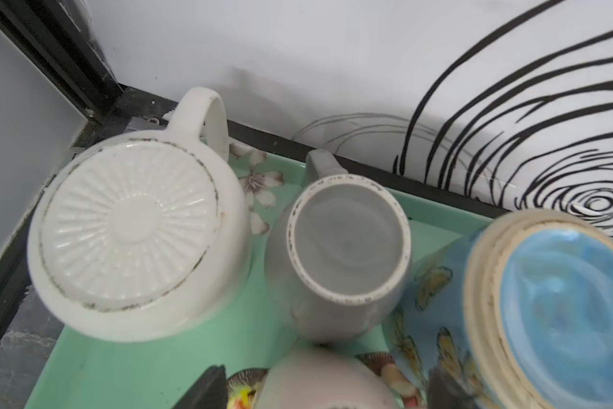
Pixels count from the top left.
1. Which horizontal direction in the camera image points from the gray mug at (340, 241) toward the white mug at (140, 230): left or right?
left
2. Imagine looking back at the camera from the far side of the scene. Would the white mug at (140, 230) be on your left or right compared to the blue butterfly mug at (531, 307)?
right
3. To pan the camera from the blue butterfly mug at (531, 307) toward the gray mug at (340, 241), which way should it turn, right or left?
left
